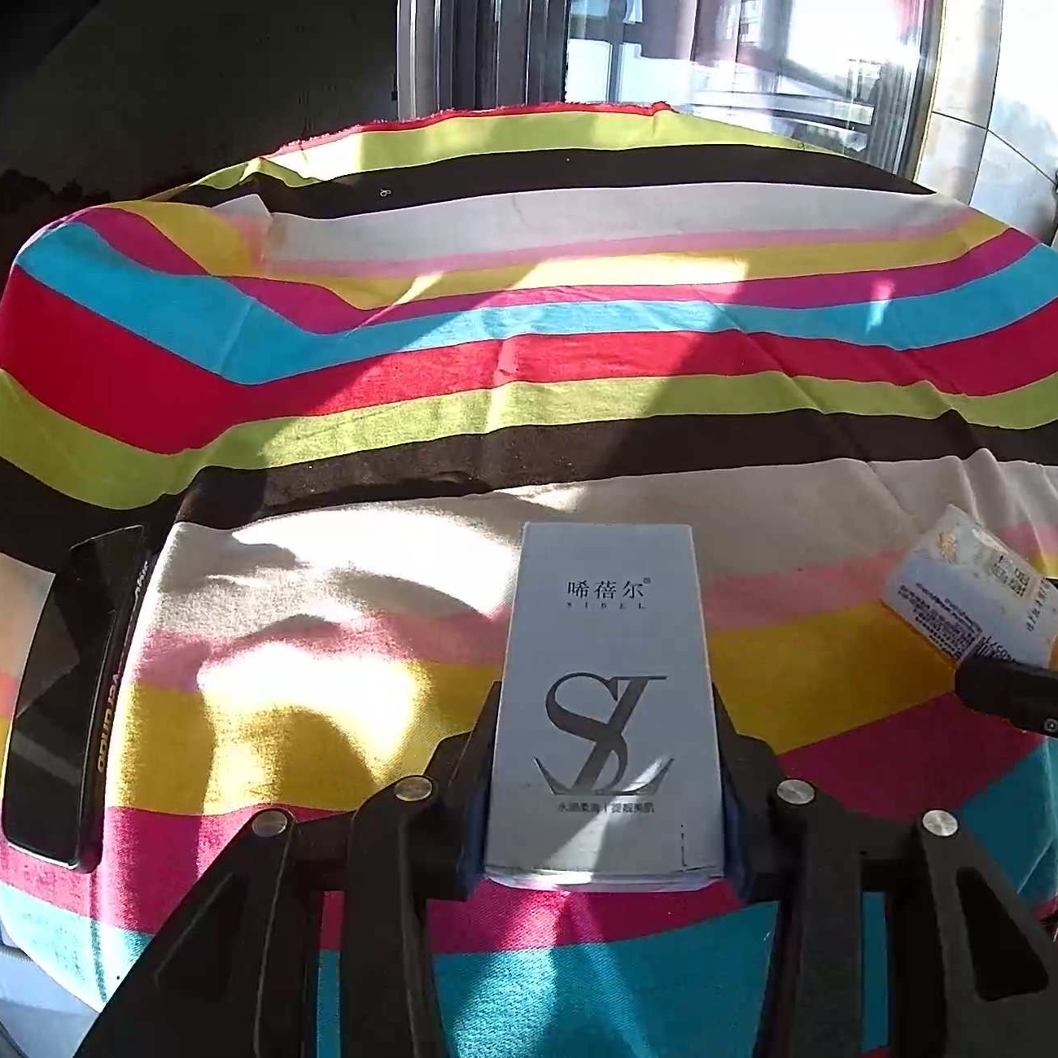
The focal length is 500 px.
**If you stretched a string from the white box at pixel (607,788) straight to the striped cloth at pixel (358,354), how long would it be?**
34.7 centimeters or so.

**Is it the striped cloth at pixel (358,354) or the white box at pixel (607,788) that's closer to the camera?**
Going with the white box.

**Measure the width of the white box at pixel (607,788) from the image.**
My estimate is 4.4 centimeters.

